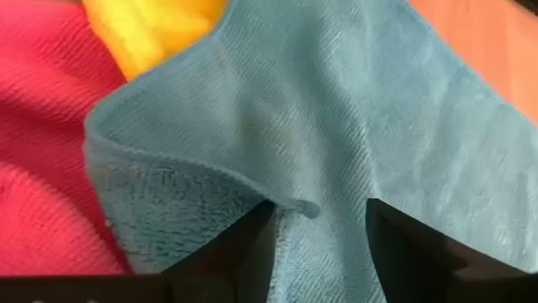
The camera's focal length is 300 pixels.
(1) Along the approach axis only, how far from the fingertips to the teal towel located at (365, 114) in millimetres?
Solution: 77 millimeters
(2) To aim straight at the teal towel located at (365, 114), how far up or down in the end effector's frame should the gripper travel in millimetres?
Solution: up: 20 millimeters
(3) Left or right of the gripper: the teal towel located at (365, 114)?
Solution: right
